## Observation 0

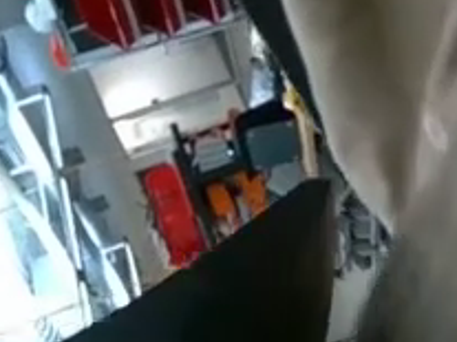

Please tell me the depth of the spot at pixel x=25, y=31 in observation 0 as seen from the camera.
Roughly 5.30 m from the viewpoint.

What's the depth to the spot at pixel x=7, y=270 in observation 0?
Roughly 5.25 m.

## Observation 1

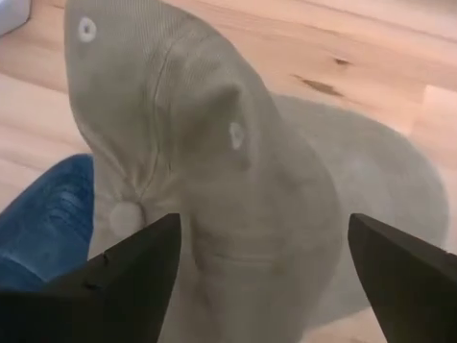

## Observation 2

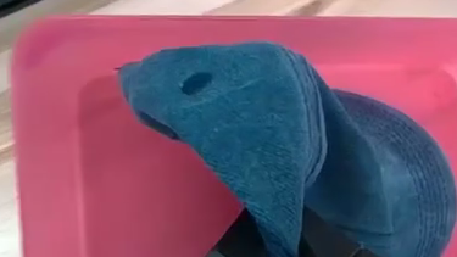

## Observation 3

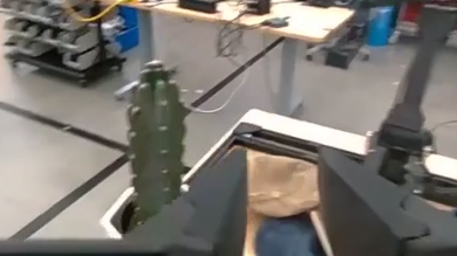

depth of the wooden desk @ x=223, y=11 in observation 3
About 2.34 m from the camera.

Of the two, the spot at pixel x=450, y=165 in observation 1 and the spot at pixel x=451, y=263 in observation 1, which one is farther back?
The spot at pixel x=450, y=165 in observation 1 is more distant.

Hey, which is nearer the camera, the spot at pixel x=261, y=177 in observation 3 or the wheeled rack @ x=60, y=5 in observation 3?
The spot at pixel x=261, y=177 in observation 3 is closer.

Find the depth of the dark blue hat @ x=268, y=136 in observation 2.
That's 0.09 m.

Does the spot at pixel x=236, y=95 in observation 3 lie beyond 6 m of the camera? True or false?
false

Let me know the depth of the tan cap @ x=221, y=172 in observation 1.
It's roughly 0.11 m from the lens.

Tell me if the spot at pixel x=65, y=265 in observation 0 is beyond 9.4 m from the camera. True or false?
false

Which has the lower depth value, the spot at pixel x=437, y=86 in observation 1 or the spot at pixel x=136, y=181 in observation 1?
Going with the spot at pixel x=136, y=181 in observation 1.

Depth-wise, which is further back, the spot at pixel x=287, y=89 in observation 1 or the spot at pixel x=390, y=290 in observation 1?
The spot at pixel x=287, y=89 in observation 1 lies farther out.

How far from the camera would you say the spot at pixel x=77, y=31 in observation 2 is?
I'd say 0.15 m.

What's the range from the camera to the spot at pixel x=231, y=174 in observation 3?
It's roughly 0.09 m from the lens.

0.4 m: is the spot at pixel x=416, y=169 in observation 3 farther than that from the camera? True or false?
true

